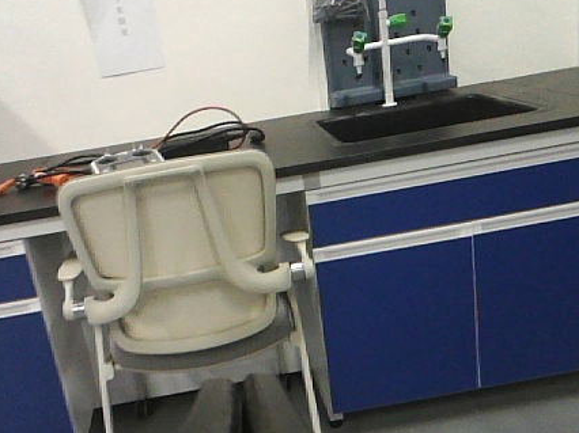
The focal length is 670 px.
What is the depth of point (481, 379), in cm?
177.2
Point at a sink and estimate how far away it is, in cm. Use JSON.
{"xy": [423, 113], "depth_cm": 190.0}
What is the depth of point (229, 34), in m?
2.114
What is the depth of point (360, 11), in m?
2.049
